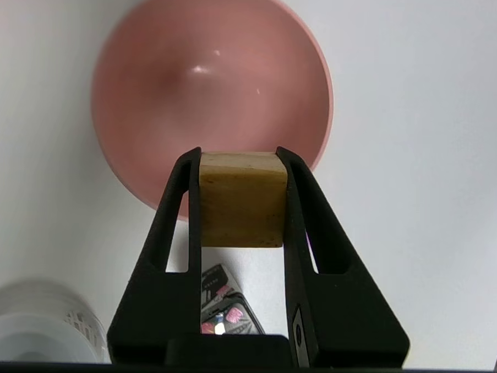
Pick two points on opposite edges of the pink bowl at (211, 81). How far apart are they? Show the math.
Actual size ≈ 15.0 cm
Edge pixels: (92, 115), (323, 55)
Size in the image = √((323 − 92)² + (115 − 55)²) = 239 px
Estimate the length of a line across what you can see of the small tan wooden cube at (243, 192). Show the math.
Actual size ≈ 2.9 cm
Edge pixels: (243, 153), (243, 247)
Size in the image = 247 − 153 = 94 px
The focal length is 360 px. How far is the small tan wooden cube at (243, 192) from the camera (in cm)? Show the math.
Distance from the camera = focal length × actual size ÷ size in the image = 360 × 2.9 ÷ 94 = 11.1 cm
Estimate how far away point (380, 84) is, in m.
0.313
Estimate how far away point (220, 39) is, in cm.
26.7
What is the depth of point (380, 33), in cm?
31.2
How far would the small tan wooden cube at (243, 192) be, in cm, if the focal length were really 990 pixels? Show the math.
Distance from the camera = focal length × actual size ÷ size in the image = 990 × 2.9 ÷ 94 = 30.5 cm
